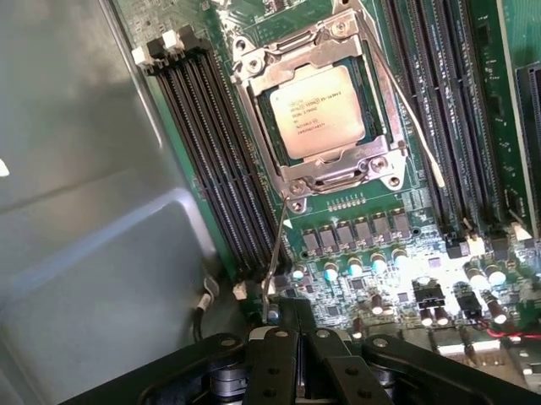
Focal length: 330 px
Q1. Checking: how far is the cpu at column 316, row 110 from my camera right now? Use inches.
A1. 7 inches

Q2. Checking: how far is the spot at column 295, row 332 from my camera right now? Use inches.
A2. 4 inches

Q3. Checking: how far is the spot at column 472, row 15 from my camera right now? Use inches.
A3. 6 inches

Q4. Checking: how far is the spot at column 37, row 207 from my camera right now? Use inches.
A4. 5 inches

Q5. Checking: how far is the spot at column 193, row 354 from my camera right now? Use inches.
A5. 4 inches

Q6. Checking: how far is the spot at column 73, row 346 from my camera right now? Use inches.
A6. 5 inches

